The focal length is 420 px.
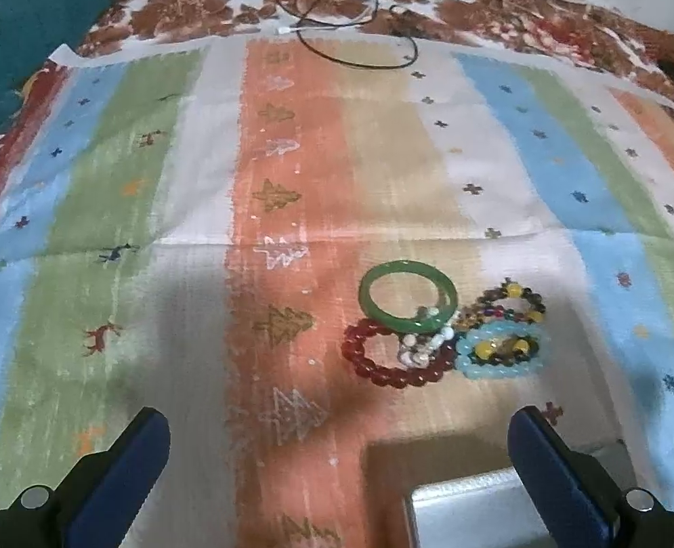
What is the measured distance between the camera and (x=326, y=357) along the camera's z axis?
0.914 feet

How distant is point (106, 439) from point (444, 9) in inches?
33.94

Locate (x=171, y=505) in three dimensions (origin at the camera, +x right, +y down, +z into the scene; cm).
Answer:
(-9.9, 13.7, 20.7)

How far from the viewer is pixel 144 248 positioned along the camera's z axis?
321 mm

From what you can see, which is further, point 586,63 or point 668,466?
point 586,63

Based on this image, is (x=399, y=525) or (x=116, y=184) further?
(x=116, y=184)

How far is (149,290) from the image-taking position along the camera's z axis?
0.297 metres

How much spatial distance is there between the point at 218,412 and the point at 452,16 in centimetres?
78.8

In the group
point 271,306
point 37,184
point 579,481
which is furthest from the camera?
point 37,184

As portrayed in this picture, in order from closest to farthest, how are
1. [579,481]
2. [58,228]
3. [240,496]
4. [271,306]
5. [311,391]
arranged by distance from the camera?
[579,481] < [240,496] < [311,391] < [271,306] < [58,228]

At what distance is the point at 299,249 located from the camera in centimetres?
33.3

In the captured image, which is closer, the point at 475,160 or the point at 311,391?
the point at 311,391

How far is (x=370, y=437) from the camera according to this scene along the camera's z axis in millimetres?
248

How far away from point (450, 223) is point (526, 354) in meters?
0.138

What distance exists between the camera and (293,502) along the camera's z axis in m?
0.216

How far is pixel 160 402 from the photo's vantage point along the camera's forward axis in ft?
0.810

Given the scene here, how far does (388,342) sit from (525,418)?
19.3 centimetres

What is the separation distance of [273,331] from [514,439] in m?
0.207

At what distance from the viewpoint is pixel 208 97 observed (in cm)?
45.8

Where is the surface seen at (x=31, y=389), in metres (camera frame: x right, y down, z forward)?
(-0.228, 0.082, 0.240)

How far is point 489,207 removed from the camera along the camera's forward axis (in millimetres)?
382

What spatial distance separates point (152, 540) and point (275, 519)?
78 millimetres

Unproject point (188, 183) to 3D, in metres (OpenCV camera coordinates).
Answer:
(-0.139, -0.086, 0.369)
